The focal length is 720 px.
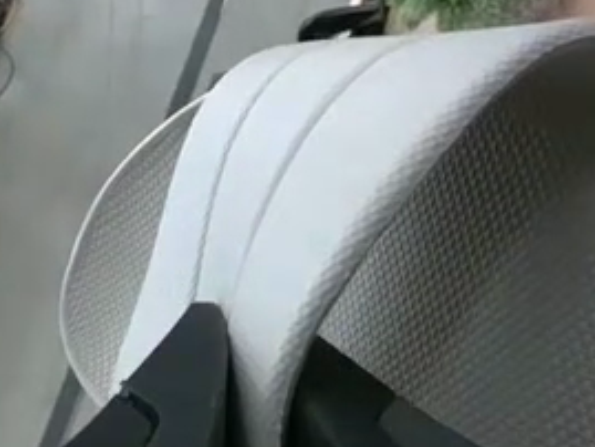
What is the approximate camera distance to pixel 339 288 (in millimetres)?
81

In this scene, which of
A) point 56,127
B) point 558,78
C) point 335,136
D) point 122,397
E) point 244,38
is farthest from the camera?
point 56,127

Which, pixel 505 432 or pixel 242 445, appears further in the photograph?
pixel 505 432

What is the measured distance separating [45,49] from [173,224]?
9.230 ft

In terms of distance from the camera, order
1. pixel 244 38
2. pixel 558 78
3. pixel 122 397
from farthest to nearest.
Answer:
pixel 244 38, pixel 558 78, pixel 122 397

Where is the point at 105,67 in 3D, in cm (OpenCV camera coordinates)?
(-67.4, -54.8, 243.1)

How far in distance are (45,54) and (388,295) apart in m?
2.79

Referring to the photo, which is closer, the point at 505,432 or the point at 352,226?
the point at 352,226

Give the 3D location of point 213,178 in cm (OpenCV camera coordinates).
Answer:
(-1.4, -0.8, 11.9)

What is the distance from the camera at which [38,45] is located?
2727 millimetres

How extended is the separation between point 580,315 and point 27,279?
221.1 centimetres

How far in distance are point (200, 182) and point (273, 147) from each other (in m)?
0.02

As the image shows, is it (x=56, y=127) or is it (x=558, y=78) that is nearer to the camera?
(x=558, y=78)

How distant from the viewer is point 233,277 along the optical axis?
0.10 metres

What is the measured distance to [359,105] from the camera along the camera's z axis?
0.316 feet

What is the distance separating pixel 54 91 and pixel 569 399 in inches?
103.42

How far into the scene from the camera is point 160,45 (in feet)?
7.62

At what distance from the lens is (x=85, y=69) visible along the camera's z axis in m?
2.49

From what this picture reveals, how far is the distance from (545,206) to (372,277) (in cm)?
3.3

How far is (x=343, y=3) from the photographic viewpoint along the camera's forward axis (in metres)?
1.99

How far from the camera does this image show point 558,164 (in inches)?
5.25

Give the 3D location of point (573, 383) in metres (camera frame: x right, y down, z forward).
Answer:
(0.048, 0.028, 0.138)

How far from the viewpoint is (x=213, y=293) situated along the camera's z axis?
10.5 centimetres
